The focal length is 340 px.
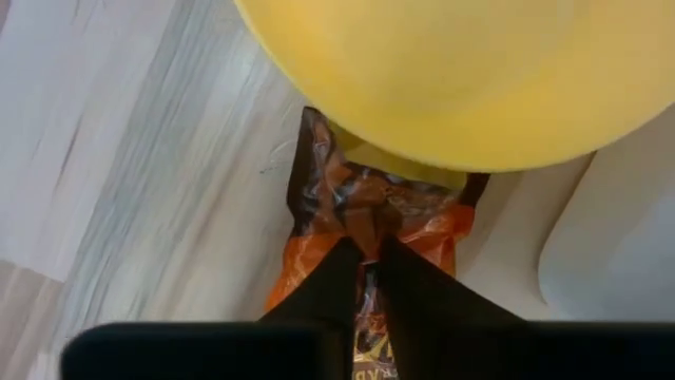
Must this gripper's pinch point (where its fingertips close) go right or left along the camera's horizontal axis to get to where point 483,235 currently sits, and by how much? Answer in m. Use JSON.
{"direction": "right", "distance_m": 0.042}

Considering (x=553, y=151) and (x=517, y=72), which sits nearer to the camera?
(x=553, y=151)

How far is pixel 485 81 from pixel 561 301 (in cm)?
7.6

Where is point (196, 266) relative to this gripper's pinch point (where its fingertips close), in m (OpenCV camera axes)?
(-0.061, 0.007, 0.011)

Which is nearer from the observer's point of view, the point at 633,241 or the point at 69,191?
the point at 633,241

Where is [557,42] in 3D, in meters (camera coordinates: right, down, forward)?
(0.063, -0.044, 0.098)

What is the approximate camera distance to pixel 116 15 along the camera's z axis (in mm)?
103

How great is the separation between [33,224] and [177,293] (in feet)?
0.17

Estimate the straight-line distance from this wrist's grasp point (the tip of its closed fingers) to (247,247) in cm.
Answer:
4.4

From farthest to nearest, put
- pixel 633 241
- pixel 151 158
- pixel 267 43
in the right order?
pixel 151 158
pixel 633 241
pixel 267 43

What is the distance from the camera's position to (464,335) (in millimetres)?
50

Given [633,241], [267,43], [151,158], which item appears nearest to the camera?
[267,43]

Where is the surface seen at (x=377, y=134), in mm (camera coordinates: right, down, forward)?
(8, -12, 69)

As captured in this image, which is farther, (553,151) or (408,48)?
(408,48)

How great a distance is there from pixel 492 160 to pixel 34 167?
0.14m

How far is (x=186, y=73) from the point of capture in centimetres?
10.8

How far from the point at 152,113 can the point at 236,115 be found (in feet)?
0.09

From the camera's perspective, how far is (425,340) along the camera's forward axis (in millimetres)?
64

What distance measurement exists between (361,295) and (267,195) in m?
0.05

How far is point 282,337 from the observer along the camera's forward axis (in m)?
0.04

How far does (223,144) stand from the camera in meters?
0.11

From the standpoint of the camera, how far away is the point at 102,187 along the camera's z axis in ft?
0.37

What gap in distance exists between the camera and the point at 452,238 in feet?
0.35

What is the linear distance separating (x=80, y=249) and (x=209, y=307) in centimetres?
4.8

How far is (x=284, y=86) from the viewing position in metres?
0.11

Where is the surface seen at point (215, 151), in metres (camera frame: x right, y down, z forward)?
(-0.041, -0.014, 0.113)

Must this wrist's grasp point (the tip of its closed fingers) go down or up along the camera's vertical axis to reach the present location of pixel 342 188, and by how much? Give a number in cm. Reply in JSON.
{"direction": "up", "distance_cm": 2.0}
